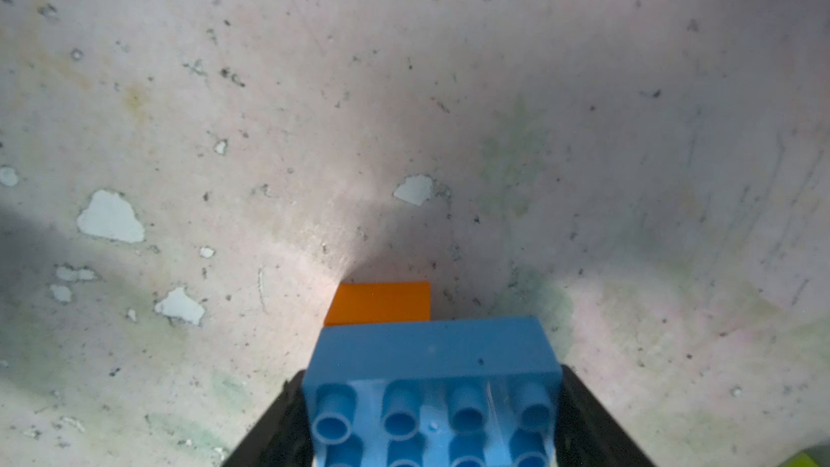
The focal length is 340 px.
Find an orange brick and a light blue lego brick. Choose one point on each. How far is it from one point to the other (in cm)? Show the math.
Orange brick: at (364, 303), depth ≈ 10.6 cm
Light blue lego brick: at (455, 387), depth ≈ 7.8 cm
Offset across the image ≈ 2.7 cm
Depth offset = 10.6 - 7.8 = 2.8 cm
Total distance = sqrt(offset across the image^2 + depth offset^2) = sqrt(2.7^2 + 2.8^2) = 3.9 cm
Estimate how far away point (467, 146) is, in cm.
10.1
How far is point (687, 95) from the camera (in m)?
0.095
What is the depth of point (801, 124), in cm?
9.7
